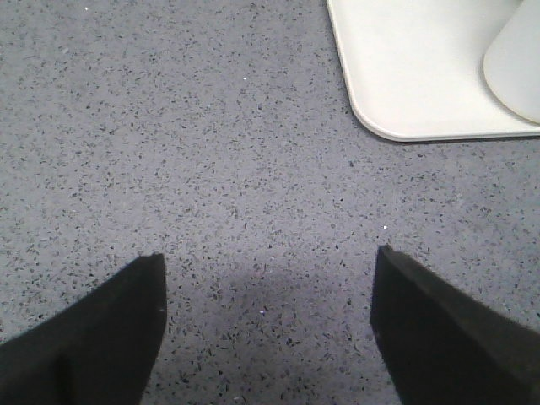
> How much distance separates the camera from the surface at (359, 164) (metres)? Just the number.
0.28
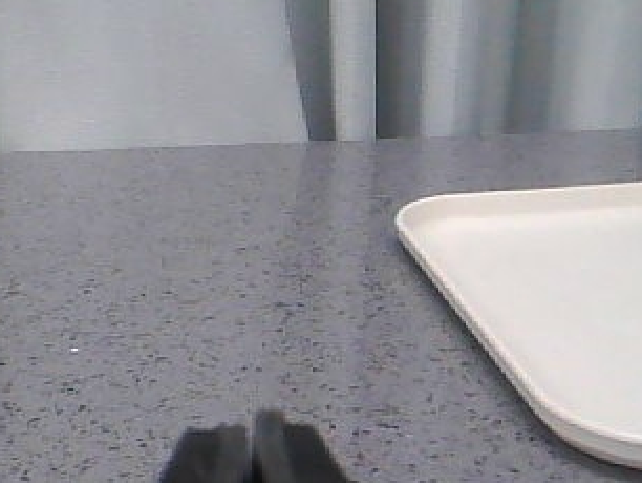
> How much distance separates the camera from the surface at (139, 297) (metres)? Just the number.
0.40
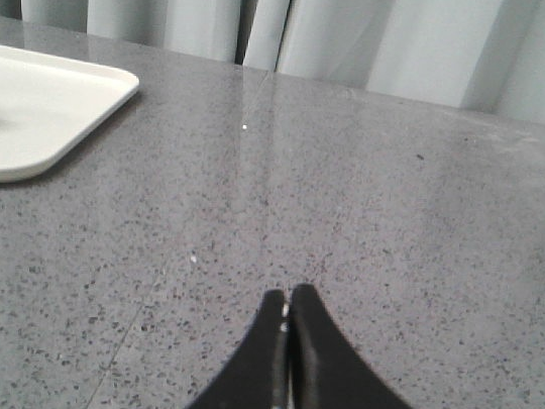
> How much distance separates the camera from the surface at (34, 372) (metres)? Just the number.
0.19
